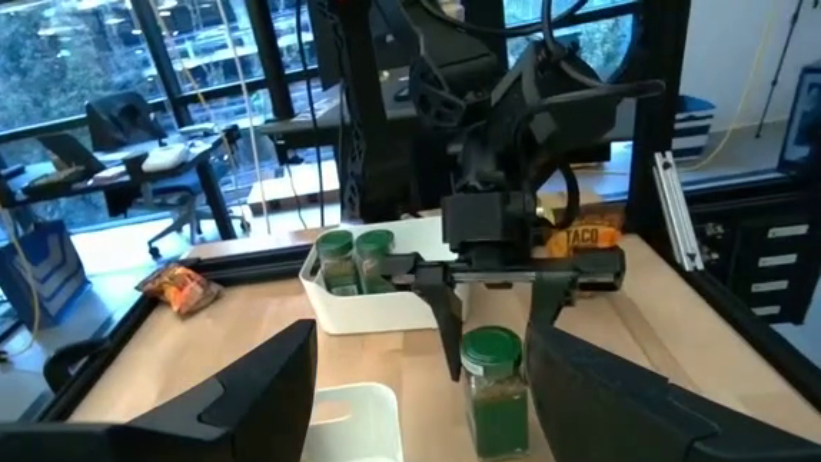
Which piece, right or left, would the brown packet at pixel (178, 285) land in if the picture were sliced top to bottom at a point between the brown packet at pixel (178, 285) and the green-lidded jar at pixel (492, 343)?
left

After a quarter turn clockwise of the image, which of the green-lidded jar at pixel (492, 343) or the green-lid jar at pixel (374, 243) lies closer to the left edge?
the green-lidded jar

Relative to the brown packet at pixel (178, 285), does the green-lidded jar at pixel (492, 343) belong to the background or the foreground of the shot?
the foreground

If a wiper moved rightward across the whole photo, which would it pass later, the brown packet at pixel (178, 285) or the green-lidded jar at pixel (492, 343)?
the green-lidded jar

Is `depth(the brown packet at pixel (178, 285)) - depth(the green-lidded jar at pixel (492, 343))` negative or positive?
positive

